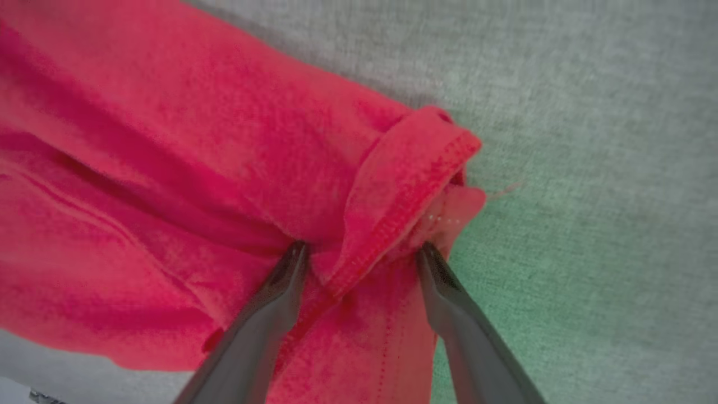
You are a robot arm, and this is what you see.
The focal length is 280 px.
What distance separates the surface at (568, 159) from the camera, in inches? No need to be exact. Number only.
3
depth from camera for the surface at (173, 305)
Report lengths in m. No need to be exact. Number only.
0.11
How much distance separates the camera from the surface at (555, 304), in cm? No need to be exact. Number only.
9
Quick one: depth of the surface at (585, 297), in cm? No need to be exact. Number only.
8
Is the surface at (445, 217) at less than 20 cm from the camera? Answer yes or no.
Yes.
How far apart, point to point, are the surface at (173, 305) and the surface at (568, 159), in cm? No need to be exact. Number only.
14
